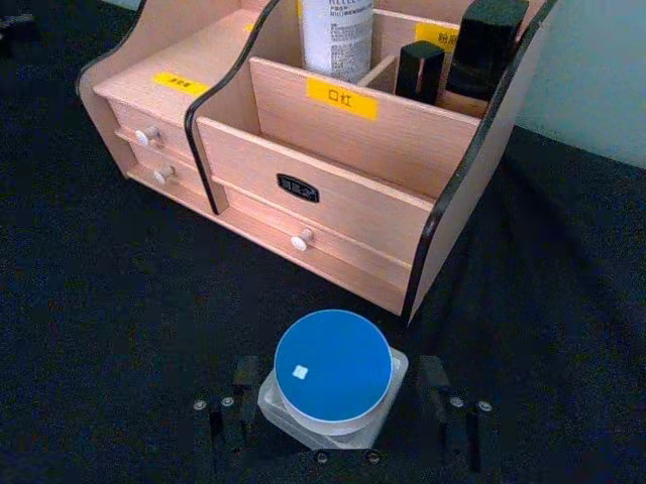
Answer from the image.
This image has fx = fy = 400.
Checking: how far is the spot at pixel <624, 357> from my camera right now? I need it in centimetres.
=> Looks like 22.9 cm.
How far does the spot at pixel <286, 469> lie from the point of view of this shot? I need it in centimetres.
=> Approximately 10.0 cm.
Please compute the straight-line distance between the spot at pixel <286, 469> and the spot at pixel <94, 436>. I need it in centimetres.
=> About 17.2 cm.
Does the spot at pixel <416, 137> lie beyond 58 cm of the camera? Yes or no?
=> No
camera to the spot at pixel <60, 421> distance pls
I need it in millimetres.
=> I'd estimate 223 mm.
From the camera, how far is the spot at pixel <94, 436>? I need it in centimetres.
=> Around 21.7 cm.
